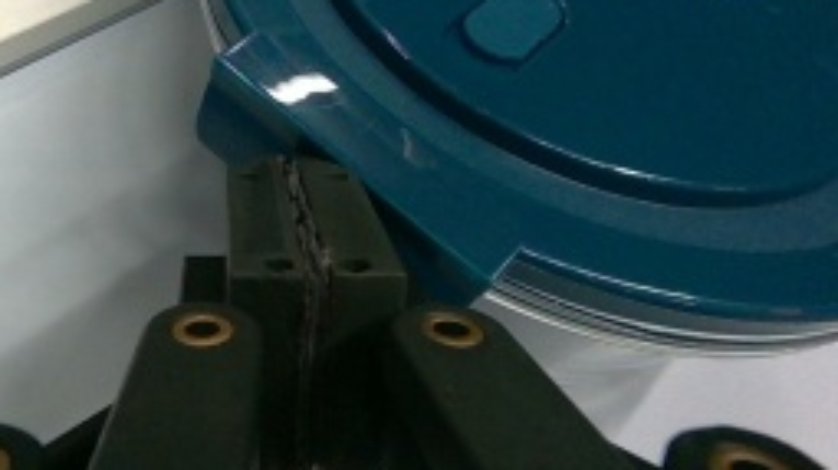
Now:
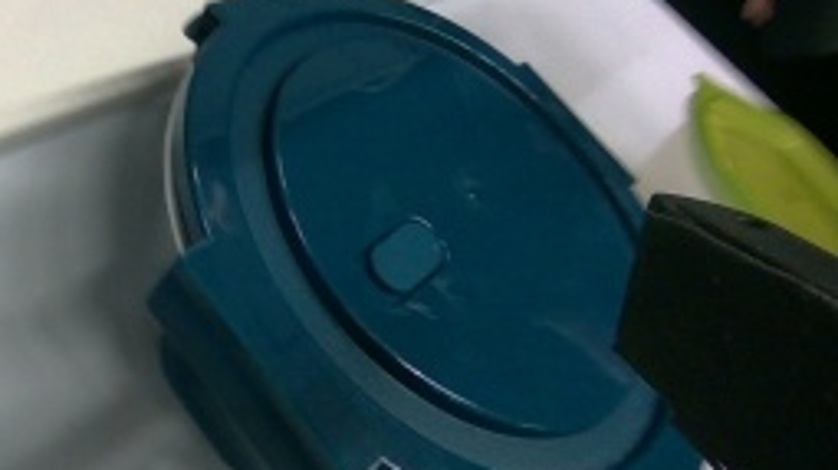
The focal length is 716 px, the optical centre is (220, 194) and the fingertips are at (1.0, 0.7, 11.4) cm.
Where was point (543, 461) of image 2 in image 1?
[764, 232]
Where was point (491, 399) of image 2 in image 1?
[669, 165]
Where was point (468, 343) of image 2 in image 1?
[623, 108]
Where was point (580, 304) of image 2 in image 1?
[768, 42]
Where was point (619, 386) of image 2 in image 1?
out of view
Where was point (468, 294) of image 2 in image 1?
[605, 51]
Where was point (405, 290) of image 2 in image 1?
[518, 57]
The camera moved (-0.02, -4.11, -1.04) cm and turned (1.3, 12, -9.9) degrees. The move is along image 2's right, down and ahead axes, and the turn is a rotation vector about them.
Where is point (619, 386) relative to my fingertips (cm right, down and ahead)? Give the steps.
Match in image 1: out of view, so can't triangulate
Depth ≈ 16.0 cm
Right of the camera = (x - centre x) * depth / focal length = (619 - 220) * 16.0 / 716 = 8.9 cm
Down from the camera = (y - centre y) * depth / focal length = (386 - 194) * 16.0 / 716 = 4.3 cm
From the fingertips = (right, down, depth) - fingertips = (8.9, 4.3, 16.0) - (1.0, 0.7, 11.4) = (7.9, 3.6, 4.6) cm
Between the fingers? no
